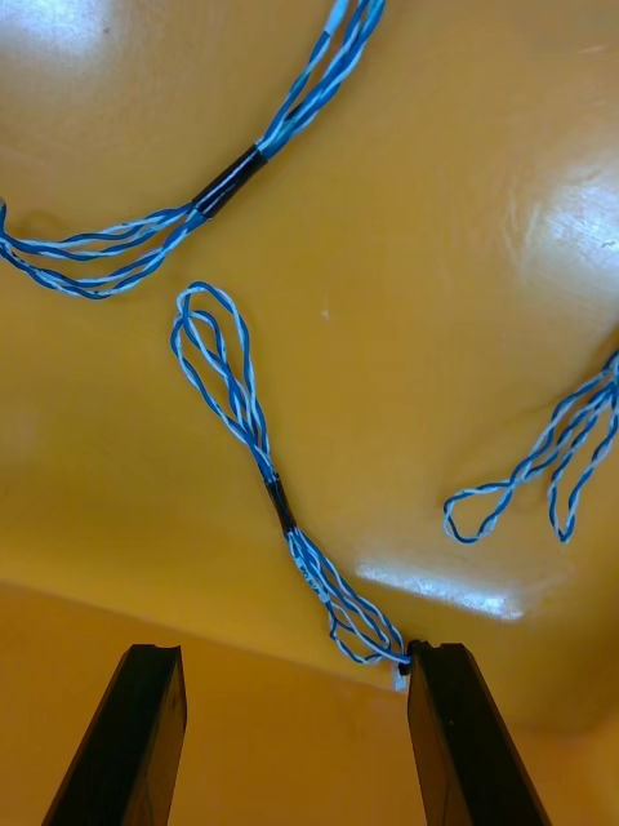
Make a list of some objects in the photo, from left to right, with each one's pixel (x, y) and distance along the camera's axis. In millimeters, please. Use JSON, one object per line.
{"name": "blue white twisted cable", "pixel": [152, 238], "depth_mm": 123}
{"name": "blue white twisted cable", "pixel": [359, 629], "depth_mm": 177}
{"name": "blue white twisted cable", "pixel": [571, 421], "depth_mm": 143}

